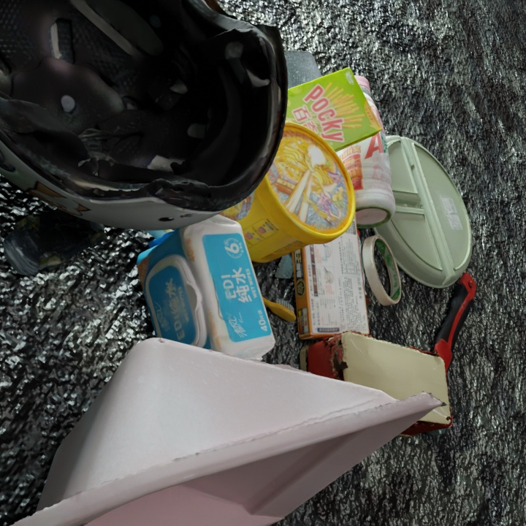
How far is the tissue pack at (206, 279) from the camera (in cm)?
56.1
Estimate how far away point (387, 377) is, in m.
0.655
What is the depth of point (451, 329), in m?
0.855
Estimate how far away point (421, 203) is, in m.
0.912
